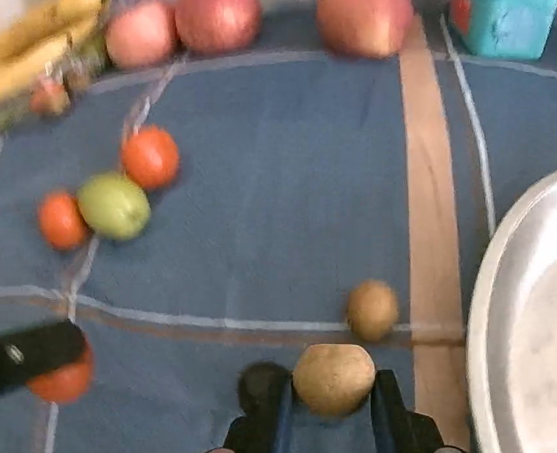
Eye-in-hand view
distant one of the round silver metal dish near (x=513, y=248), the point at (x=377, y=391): round silver metal dish near (x=513, y=248)
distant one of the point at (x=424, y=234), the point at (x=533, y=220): point at (x=424, y=234)
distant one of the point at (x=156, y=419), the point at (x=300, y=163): point at (x=300, y=163)
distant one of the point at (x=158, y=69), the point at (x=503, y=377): point at (x=158, y=69)
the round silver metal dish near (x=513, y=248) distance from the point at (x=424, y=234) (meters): 0.048
